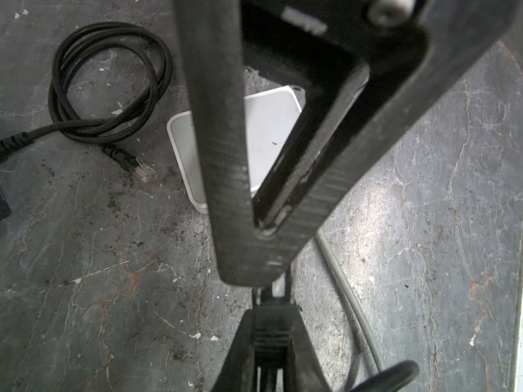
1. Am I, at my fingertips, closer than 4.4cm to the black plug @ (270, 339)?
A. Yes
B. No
A
